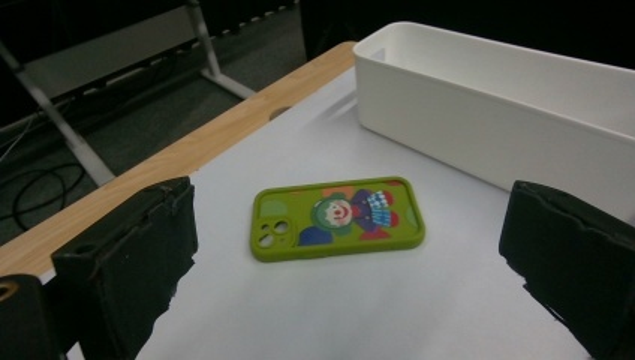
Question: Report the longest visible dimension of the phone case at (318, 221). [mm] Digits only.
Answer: 149

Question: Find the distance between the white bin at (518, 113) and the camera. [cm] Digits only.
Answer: 25.1

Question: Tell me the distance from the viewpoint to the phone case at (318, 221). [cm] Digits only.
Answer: 29.0

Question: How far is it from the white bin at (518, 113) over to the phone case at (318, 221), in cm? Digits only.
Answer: 18.3

